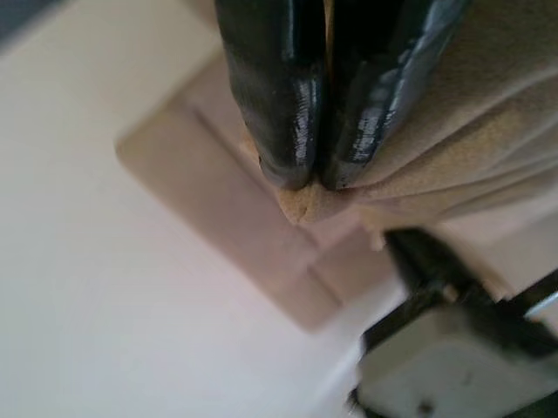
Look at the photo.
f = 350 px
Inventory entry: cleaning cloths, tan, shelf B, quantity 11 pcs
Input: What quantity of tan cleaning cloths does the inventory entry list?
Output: 11 pcs
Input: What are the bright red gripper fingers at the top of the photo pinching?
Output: The fingers are black; they're pinching cloth.
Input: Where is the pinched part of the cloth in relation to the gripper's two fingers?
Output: The pinched part of the cloth is between the tips of the gripper's two fingers.
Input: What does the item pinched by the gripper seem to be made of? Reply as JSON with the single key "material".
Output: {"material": "fabric"}
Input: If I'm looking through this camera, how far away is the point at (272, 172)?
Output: ~3.2 inches
